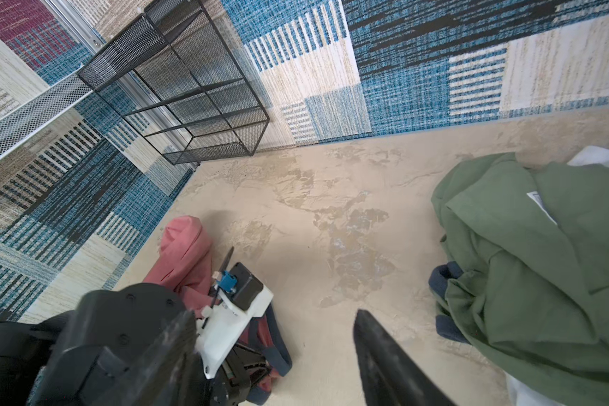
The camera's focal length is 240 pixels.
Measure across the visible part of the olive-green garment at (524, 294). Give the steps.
Actual span ≈ 18.6 cm
Edges: (524, 167), (524, 382)
Span in pixels = 382 - 167 = 215 px
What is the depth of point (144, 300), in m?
0.169
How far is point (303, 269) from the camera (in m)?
0.394
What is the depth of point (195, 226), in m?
0.478
